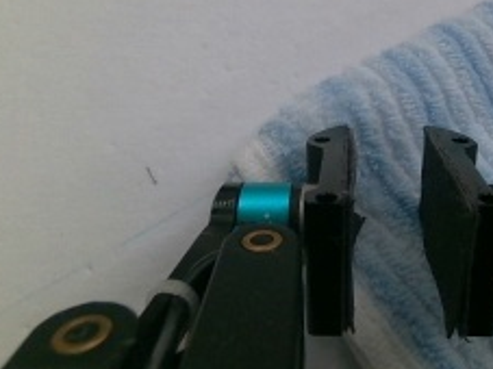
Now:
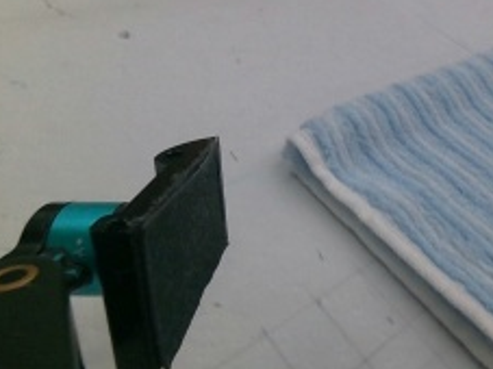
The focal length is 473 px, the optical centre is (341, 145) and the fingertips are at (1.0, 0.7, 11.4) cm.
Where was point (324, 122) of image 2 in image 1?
[303, 120]
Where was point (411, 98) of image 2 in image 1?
[471, 53]
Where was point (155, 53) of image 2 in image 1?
out of view
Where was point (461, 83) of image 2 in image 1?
out of view
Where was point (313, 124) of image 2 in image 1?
[282, 128]
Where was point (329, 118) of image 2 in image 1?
[312, 109]
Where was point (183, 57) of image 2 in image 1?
out of view
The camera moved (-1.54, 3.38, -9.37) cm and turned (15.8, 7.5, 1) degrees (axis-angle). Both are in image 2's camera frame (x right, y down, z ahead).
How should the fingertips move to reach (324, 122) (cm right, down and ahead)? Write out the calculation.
Same point in image 1: (303, 120)
Lens distortion: small
With the camera's turn undone = (303, 120) rotated by (-15.8, -7.5, -1) degrees = (238, 255)
Disparity in y = 255 - 122 = 133 px
Pixels from centre = 255 - 145 = 110 px
Depth = (focal length × move down - pixels from centre × move ahead) / disparity = (473 × 3.38 - 110 × (-9.37)) / 133 = (1598.74 - (-1030.7)) / 133 = 2629.44 / 133 = 19.8 cm
Right of the camera = (x - centre x) × depth / focal length = (324 - 341) × 19.8 / 473 = -0.7 cm
Down from the camera = (y - centre y) × depth / focal length = (122 - 145) × 19.8 / 473 = -1.0 cm
Offset = (right, down, depth) - fingertips = (-0.7, -1.0, 19.8) - (1.0, 0.7, 11.4) = (-1.7, -1.7, 8.4) cm
Between the fingers? no
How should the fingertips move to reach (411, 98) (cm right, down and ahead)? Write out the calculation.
Same point in image 1: (471, 53)
Lens distortion: small
With the camera's turn undone = (471, 53) rotated by (-15.8, -7.5, -1) degrees = (404, 184)
Disparity in y = 184 - 98 = 86 px
Pixels from centre = 184 - 145 = 39 px
Depth = (focal length × move down - pixels from centre × move ahead) / disparity = (473 × 3.38 - 39 × (-9.37)) / 86 = (1598.74 - (-365.43)) / 86 = 1964.17 / 86 = 22.8 cm
Right of the camera = (x - centre x) × depth / focal length = (411 - 341) × 22.8 / 473 = 3.4 cm
Down from the camera = (y - centre y) × depth / focal length = (98 - 145) × 22.8 / 473 = -2.3 cm
Offset = (right, down, depth) - fingertips = (3.4, -2.3, 22.8) - (1.0, 0.7, 11.4) = (2.4, -3.0, 11.4) cm
Between the fingers? no
